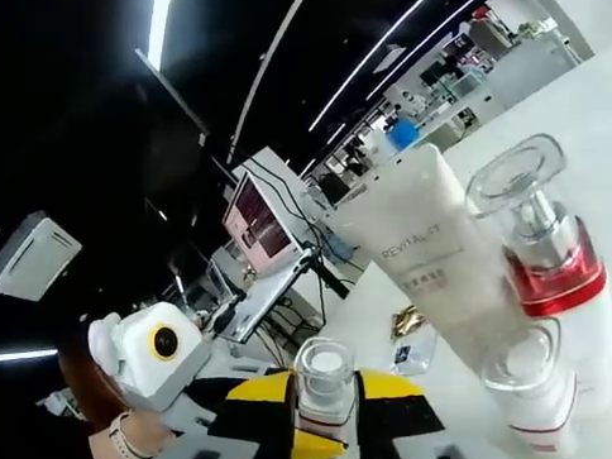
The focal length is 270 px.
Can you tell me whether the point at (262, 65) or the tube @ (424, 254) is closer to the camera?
The tube @ (424, 254)
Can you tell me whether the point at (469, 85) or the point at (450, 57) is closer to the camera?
The point at (469, 85)
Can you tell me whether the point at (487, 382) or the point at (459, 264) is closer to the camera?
The point at (487, 382)
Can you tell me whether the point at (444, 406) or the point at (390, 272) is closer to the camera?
The point at (390, 272)
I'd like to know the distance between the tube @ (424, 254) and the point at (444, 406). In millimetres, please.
173 mm
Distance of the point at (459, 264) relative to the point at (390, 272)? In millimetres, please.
34 mm
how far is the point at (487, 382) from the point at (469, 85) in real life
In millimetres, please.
3442 mm
